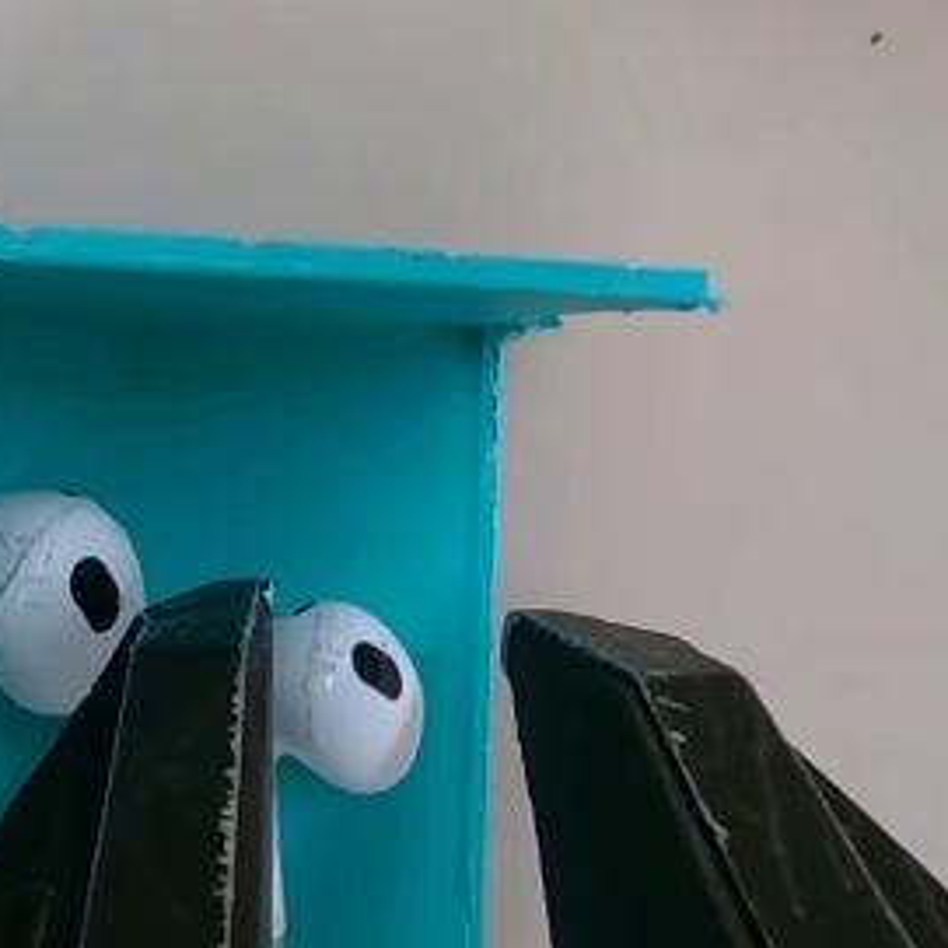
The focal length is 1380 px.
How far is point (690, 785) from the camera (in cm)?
7.1
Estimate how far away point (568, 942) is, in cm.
8.5
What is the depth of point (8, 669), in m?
0.096
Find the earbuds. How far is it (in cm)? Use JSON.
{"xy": [337, 694], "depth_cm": 9.9}
